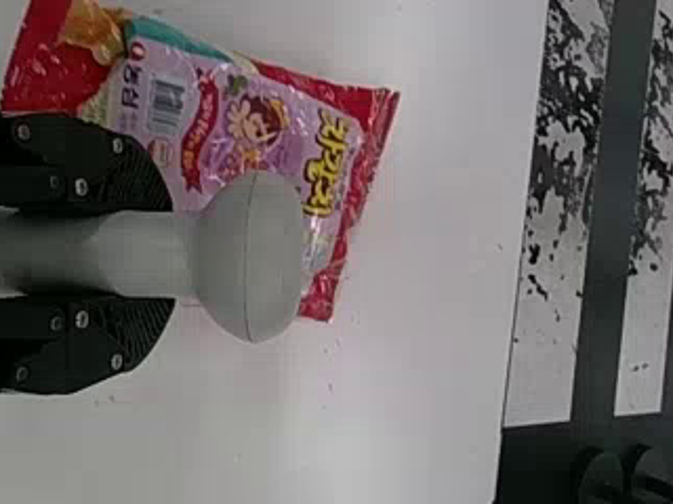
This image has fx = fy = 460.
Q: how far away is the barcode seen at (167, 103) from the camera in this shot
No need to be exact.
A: 9 inches
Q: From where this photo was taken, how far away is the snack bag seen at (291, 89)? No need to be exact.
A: 11 inches
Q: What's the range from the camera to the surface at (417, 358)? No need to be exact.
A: 16 inches
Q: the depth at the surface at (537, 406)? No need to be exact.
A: 68 inches
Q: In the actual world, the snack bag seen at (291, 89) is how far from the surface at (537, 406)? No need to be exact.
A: 70 inches
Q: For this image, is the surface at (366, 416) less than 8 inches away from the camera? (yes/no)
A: no
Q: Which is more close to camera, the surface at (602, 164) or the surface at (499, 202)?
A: the surface at (499, 202)
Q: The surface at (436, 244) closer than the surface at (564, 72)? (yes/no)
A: yes
